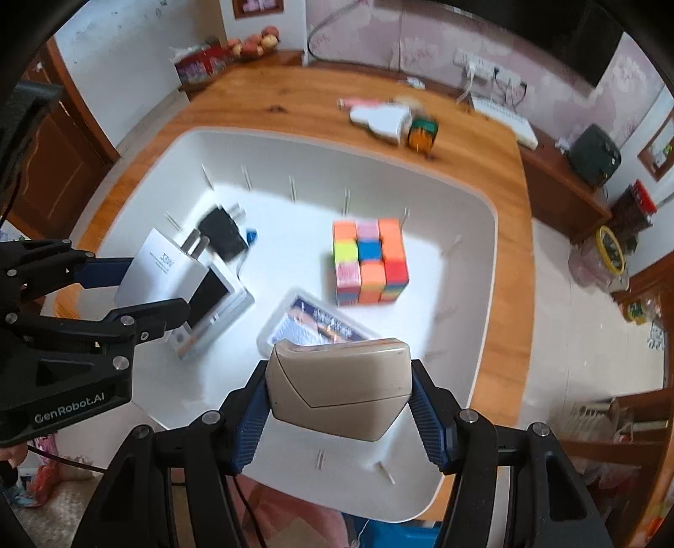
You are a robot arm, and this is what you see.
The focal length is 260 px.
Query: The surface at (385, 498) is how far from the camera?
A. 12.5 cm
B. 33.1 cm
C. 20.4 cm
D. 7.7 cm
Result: A
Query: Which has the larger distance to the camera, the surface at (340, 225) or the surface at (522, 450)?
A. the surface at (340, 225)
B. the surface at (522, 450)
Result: A
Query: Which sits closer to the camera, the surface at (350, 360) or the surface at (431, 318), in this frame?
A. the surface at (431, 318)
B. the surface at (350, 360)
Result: B
